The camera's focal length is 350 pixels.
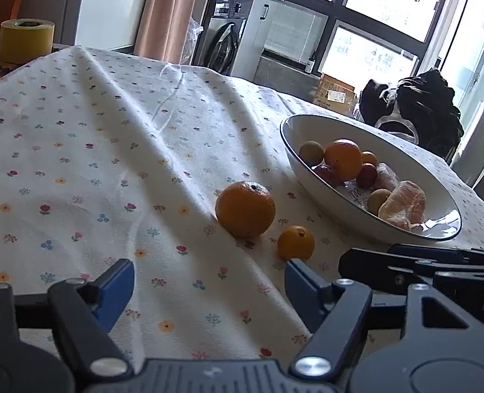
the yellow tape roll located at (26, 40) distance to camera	35.4cm
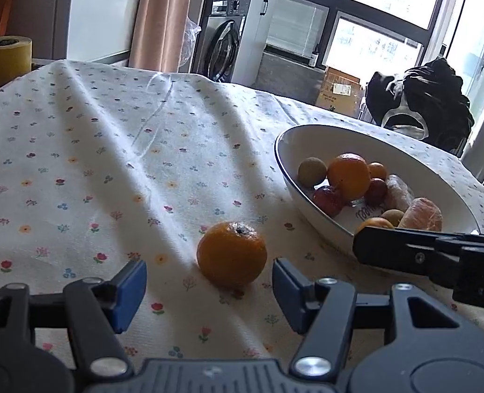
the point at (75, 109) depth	30.7cm
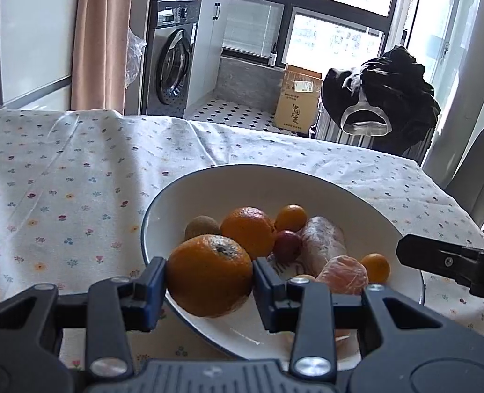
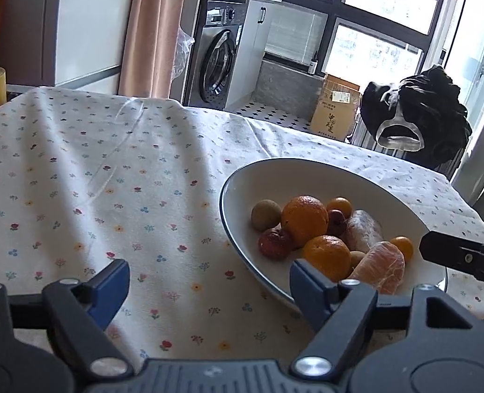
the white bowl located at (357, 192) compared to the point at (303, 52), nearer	the white bowl located at (357, 192)
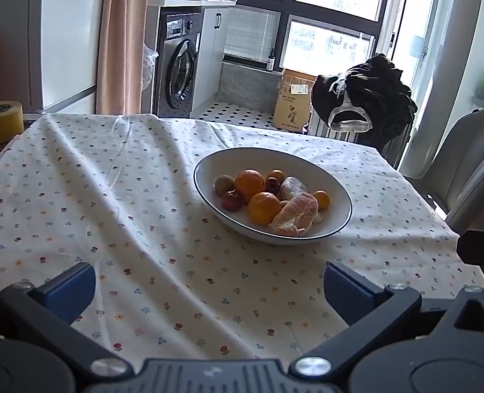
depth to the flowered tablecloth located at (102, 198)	39.4cm
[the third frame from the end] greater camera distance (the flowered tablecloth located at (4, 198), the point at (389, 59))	the point at (389, 59)
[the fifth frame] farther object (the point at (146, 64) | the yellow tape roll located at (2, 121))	the point at (146, 64)
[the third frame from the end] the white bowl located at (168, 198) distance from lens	25.3cm
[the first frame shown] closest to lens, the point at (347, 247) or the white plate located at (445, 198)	the point at (347, 247)
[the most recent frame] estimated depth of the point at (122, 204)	40.7cm
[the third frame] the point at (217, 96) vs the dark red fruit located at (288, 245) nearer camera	the dark red fruit located at (288, 245)
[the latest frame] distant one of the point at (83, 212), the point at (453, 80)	the point at (453, 80)
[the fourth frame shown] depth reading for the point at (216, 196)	31.9cm
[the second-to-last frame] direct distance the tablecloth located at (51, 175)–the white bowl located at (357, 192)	29.9cm
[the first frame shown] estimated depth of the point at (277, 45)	277.6cm
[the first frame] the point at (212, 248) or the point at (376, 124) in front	the point at (212, 248)
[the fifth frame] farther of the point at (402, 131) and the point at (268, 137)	the point at (402, 131)
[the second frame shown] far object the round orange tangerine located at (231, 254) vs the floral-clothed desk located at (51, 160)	the floral-clothed desk
